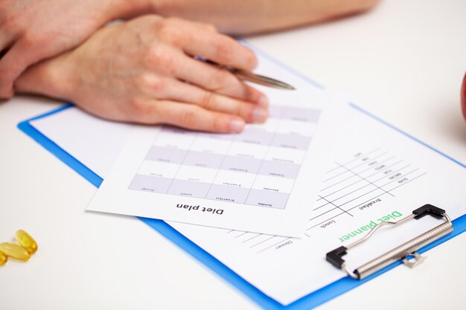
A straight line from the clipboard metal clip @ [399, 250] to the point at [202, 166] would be 242 mm long.
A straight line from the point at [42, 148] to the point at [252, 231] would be 285 mm long.
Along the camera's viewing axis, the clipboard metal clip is 760 mm out.
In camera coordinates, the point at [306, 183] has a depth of 860 mm.
